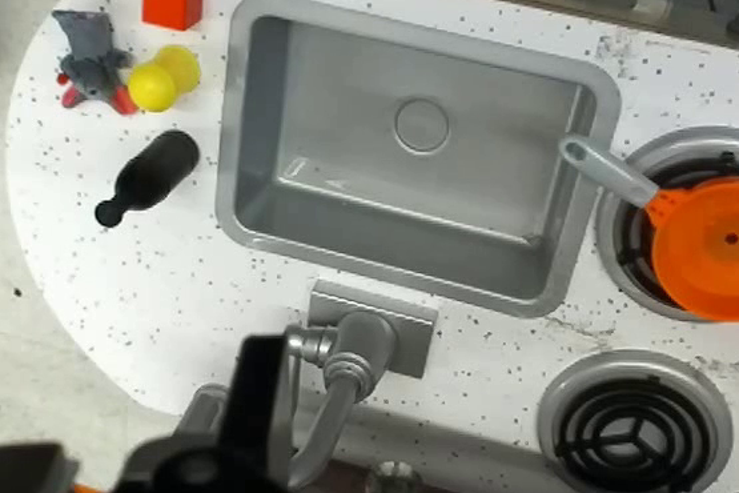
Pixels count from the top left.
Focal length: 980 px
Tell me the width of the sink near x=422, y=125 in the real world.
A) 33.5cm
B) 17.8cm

B

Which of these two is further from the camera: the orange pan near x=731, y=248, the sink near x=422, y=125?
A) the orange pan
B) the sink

B

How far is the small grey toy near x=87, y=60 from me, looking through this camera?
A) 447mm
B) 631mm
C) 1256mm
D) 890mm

B

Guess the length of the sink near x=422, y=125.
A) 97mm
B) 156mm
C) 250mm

C

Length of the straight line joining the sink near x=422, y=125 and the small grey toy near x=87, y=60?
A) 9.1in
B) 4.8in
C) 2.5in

A

